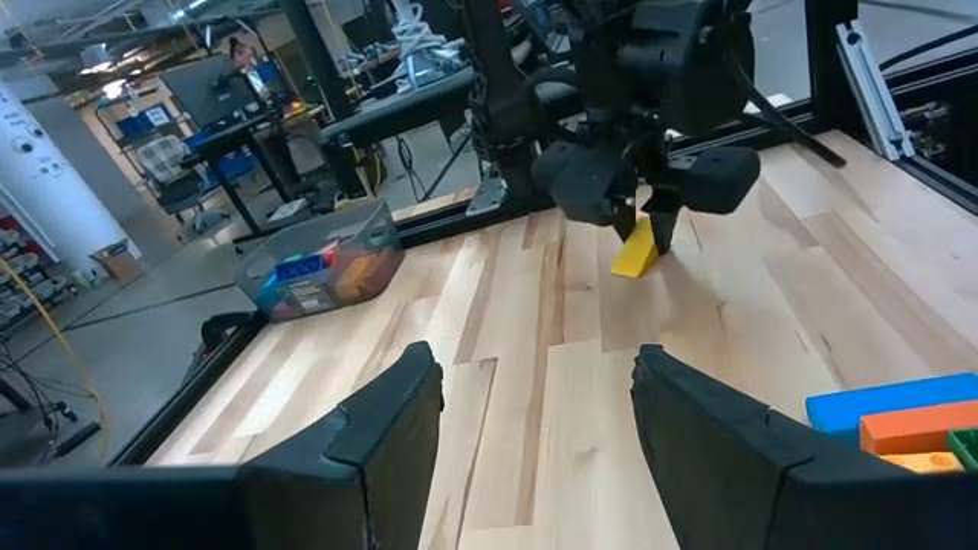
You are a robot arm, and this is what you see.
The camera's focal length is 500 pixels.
Treated as a south-up map, would the orange bar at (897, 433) lie to the north of the yellow block at (633, 262)? Answer: yes
If crop_x is updated from the orange bar's center x to the yellow block at (633, 262)'s center x, does the crop move toward the right or left? Answer: left
With pixel rows counted downward from the top edge, which has the larger row number, the orange bar or the yellow block at (633, 262)? Answer: the orange bar
From the camera's perspective, if the gripper moves sideways to knock the orange bar aside, is the gripper side closest to the orange bar its left or right? Answer: right
Towing the yellow block at (633, 262) and the orange bar away from the lens together, is the yellow block at (633, 262) the trailing one? Answer: no
